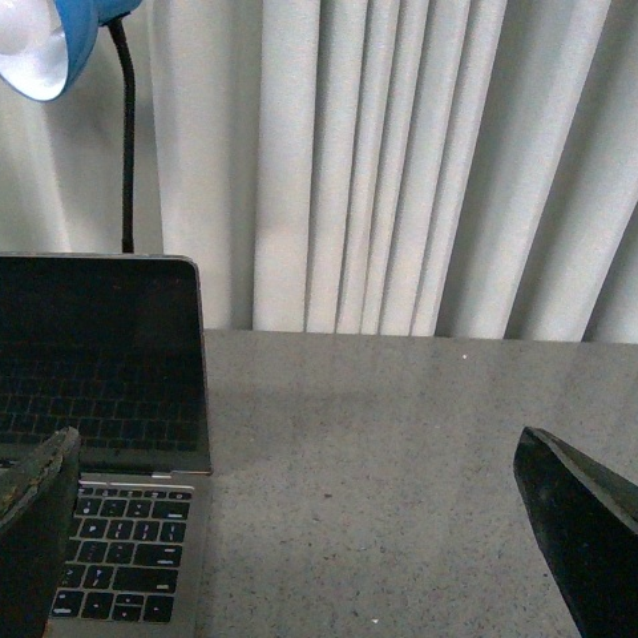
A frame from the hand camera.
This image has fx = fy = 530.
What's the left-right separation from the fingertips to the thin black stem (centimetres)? left: 11.3
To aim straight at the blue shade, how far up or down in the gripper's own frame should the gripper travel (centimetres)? up: 5.8
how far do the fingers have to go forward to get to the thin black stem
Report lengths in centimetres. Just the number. 40.2
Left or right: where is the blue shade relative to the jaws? left
